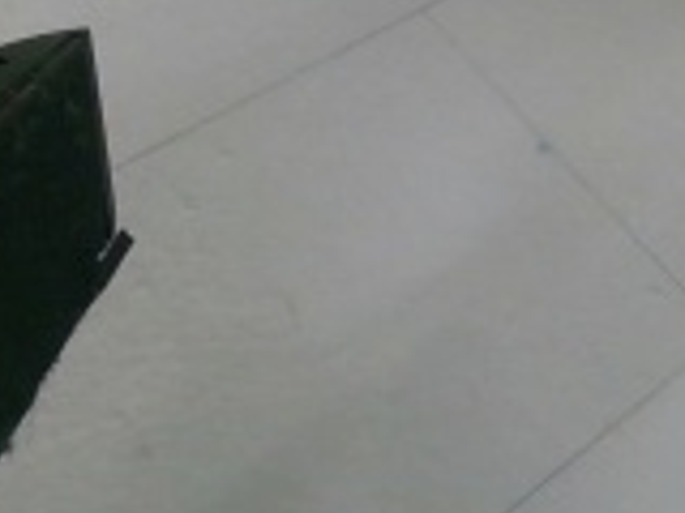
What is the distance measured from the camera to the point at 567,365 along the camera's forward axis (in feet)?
0.538

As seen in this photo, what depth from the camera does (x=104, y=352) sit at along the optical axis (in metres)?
0.165

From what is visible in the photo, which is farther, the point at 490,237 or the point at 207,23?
the point at 207,23

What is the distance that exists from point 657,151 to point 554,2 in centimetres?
4.3

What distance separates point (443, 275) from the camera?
0.563ft

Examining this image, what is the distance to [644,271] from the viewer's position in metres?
0.172

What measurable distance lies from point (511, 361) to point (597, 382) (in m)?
0.015

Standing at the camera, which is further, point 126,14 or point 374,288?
point 126,14

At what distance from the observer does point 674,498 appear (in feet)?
0.504

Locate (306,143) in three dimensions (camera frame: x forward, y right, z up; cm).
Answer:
(18.5, -0.7, 2.3)

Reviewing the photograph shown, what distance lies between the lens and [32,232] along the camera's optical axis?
3.37 inches

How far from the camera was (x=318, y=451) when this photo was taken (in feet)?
0.516

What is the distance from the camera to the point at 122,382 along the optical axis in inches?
6.39

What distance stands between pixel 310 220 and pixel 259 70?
1.46 inches

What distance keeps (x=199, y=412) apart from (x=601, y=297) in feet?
0.244

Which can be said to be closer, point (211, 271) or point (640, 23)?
point (211, 271)

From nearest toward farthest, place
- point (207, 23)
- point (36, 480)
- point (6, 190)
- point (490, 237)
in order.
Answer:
point (6, 190) < point (36, 480) < point (490, 237) < point (207, 23)

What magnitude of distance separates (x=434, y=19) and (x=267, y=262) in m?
0.068

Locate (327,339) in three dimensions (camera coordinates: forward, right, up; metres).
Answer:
(0.166, -0.002, -0.014)

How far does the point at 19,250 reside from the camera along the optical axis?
8.4 centimetres

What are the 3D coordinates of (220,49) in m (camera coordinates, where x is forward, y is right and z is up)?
(0.195, -0.025, 0.044)

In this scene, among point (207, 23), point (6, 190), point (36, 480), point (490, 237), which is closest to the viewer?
point (6, 190)
